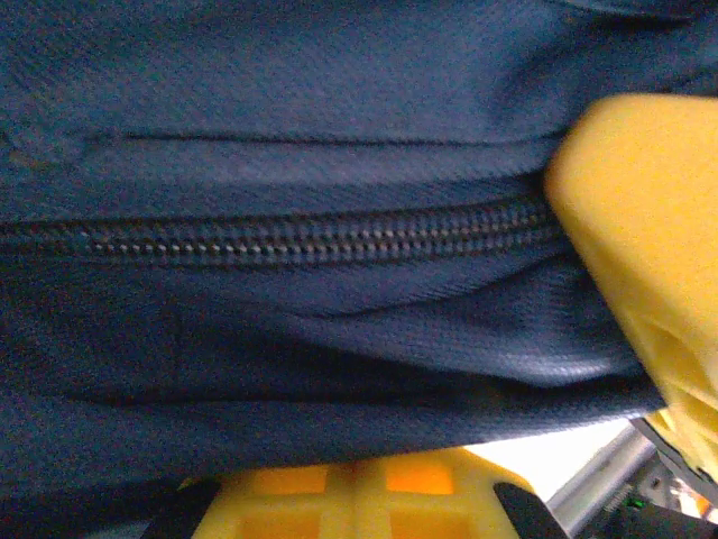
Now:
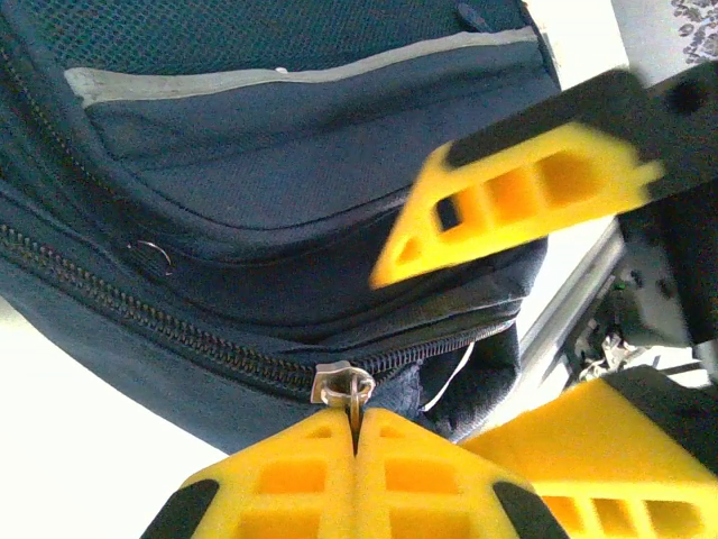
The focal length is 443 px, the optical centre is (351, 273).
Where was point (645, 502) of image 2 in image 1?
out of view
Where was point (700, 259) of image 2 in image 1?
out of view
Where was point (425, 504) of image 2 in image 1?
on the gripper
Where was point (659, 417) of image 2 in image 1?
out of view
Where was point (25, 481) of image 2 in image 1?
out of view
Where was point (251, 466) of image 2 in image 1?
on the gripper
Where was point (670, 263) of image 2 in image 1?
out of view
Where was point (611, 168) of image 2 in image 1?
out of view
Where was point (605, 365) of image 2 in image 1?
out of view
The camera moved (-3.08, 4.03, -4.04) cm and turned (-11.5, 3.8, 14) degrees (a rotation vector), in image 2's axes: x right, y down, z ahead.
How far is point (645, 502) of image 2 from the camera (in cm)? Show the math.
Match in image 1: out of view, so can't triangulate
Estimated depth ≈ 10.2 cm
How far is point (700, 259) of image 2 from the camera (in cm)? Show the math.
Match in image 1: out of view, so can't triangulate
Estimated depth ≈ 10.8 cm
